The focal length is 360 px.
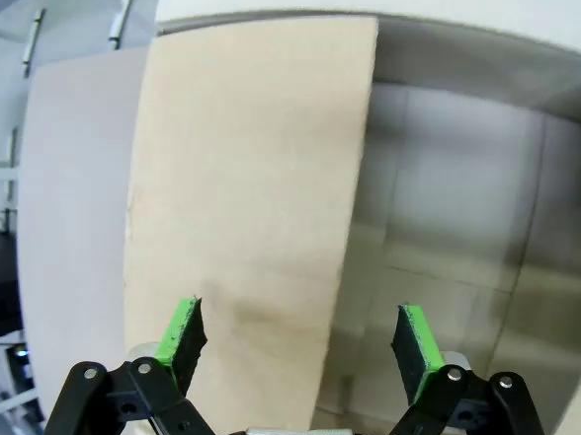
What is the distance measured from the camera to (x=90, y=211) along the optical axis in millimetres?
345

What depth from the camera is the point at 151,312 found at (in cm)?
17.7

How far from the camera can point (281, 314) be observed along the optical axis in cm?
14.2

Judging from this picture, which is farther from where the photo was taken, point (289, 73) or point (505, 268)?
point (505, 268)

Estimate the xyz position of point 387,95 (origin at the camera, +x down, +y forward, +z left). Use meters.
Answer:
(-0.079, 0.217, -0.063)

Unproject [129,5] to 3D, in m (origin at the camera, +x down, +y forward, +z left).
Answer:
(-1.034, 1.401, 0.769)

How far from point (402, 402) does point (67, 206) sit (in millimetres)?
394

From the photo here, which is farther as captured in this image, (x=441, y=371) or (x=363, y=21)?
(x=363, y=21)

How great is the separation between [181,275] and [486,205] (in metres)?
0.182

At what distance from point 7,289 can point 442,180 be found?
160.2cm

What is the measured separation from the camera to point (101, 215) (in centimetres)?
33.7

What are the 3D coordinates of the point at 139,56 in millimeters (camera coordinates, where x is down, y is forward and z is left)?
(-159, 307, 147)

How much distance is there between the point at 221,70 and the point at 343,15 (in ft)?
0.184

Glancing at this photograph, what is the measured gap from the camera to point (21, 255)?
42.0 cm

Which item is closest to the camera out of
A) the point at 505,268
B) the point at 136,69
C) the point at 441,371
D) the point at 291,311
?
the point at 441,371

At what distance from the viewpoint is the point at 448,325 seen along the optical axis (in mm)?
215

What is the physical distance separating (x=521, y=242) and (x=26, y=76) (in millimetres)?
2640

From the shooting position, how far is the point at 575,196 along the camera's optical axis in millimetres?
178

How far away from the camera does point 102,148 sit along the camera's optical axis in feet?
1.087

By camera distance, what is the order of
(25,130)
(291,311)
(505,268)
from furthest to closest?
(25,130) → (505,268) → (291,311)

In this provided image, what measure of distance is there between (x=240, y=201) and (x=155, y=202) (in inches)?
2.03

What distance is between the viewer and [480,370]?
208mm

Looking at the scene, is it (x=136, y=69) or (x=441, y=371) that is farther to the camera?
(x=136, y=69)
